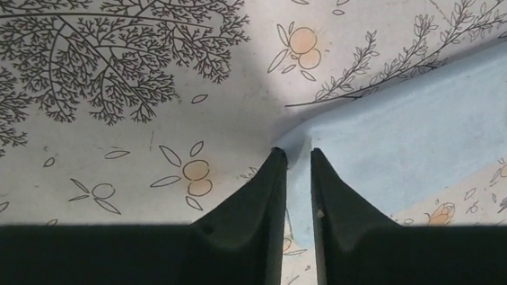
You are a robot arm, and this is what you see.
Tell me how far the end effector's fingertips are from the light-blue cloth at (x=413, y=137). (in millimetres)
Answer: ~56 mm
